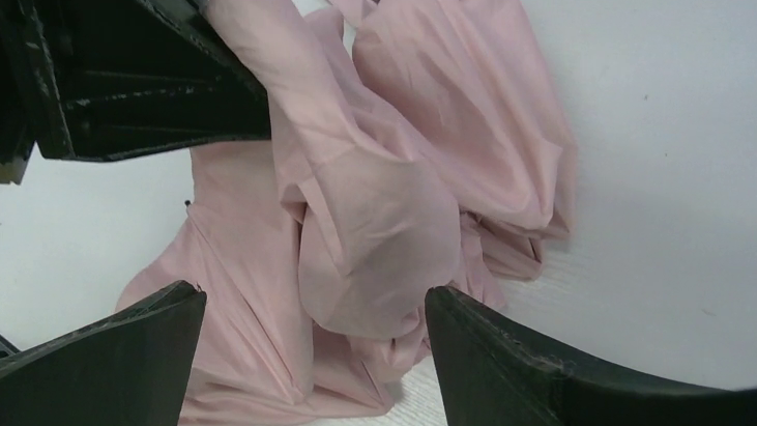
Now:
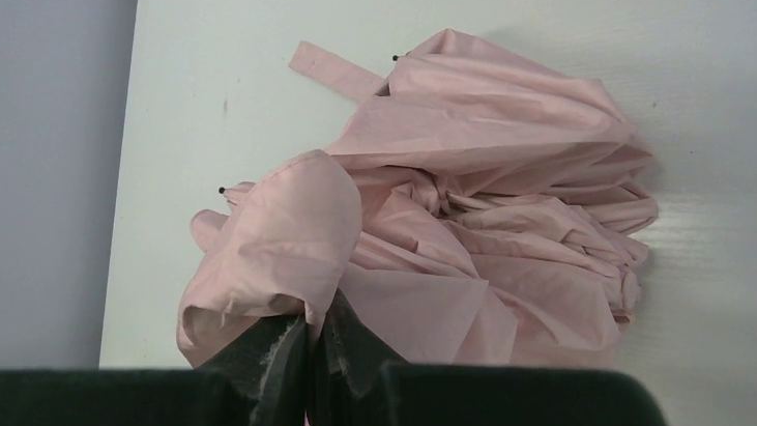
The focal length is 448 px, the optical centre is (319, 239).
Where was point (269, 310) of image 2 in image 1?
moved
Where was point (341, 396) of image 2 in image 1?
on the gripper
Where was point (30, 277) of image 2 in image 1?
out of view
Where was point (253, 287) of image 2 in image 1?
moved
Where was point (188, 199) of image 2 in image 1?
hidden
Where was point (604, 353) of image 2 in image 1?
hidden
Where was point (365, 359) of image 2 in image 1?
on the gripper
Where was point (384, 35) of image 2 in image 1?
out of view
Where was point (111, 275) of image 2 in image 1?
out of view
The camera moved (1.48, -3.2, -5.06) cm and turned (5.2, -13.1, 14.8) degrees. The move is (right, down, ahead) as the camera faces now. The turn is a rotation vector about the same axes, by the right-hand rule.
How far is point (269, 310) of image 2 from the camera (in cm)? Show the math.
In image 1: it moved, so can't triangulate
Estimated depth ≈ 10.5 cm
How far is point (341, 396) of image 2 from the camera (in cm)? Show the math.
In image 1: it moves with the camera, so can't triangulate
Estimated depth ≈ 6.9 cm
